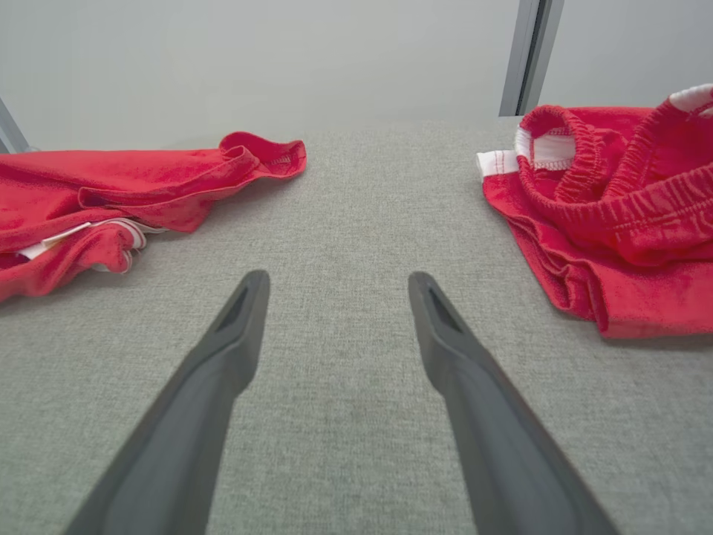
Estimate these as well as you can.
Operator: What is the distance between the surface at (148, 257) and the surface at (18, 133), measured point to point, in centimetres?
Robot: 83 cm.
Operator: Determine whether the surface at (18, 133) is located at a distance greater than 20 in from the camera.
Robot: Yes.
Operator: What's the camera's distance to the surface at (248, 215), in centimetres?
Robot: 26 cm.
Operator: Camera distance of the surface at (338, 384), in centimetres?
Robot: 16 cm.
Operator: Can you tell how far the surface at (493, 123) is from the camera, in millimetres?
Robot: 341 mm.
